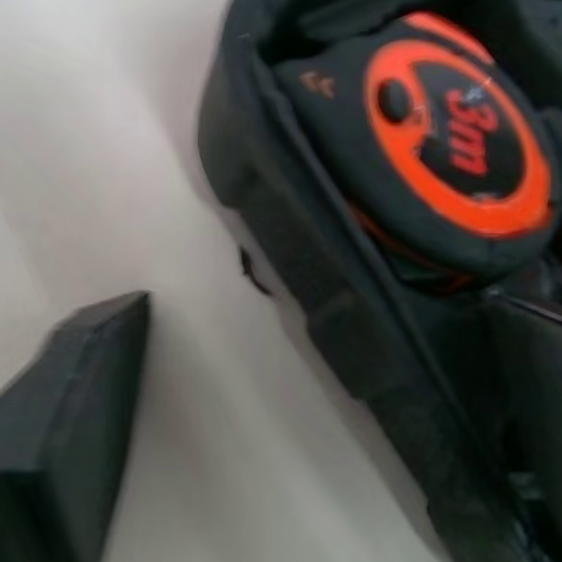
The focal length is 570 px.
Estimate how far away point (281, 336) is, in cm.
11.0
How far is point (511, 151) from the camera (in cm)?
11.1
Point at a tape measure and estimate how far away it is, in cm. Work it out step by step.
Location: (433, 145)
Edge pixels: (368, 36), (509, 271)
Span in the image = sqrt((509 - 368)**2 + (271 - 36)**2) = 274 px
Real span ~ 5.2 cm
Distance from the camera = focal length * real span / span in the image = 570 * 5.2 / 274 = 10.8 cm
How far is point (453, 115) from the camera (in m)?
0.107
